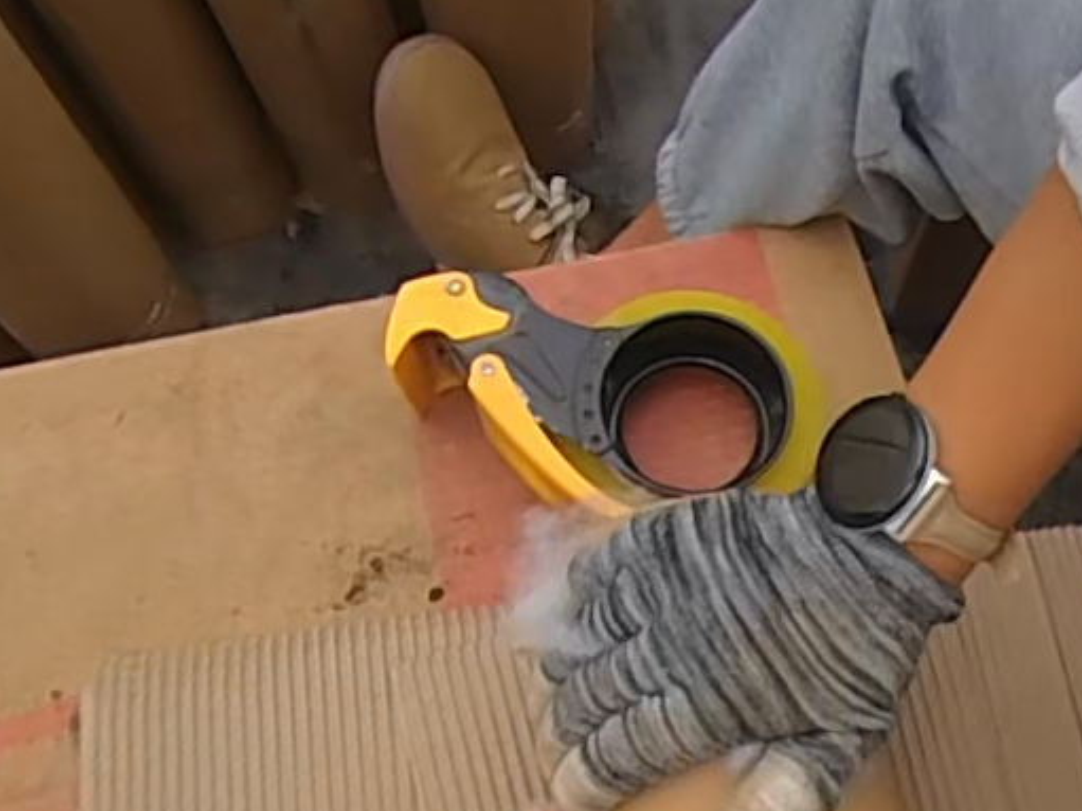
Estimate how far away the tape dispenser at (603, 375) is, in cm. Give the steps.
Edges: (386, 367), (822, 405)
Real span: about 17.7 cm
Span in pixels = sqrt((822 - 386)^2 + (405 - 367)^2) = 438 px
Focal length: about 1170 px
Distance = focal length * real span / span in pixels = 1170 * 17.7 / 438 = 47.3 cm
